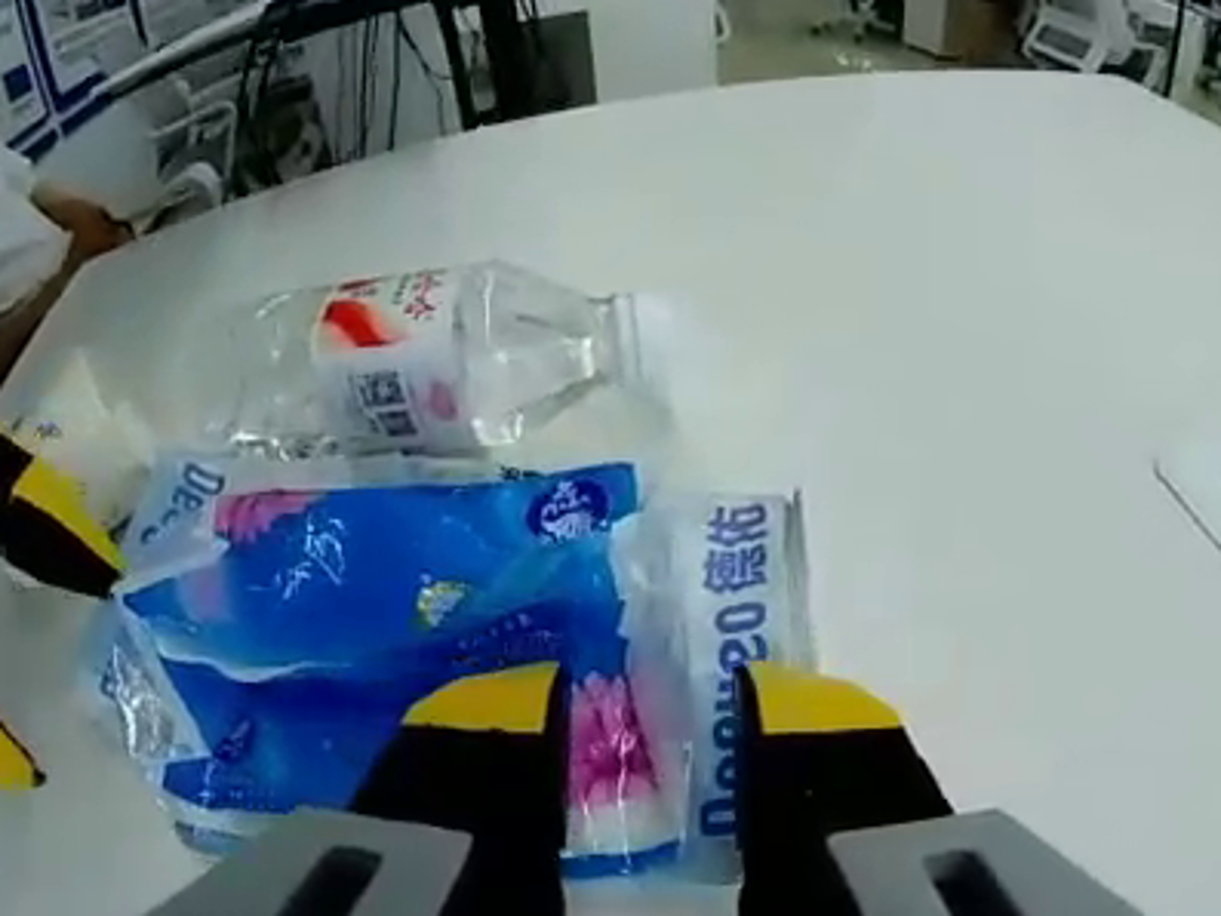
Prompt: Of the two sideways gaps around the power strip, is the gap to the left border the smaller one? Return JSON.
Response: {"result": "no"}

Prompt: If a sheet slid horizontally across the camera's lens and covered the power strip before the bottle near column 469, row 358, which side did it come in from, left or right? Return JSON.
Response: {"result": "right"}

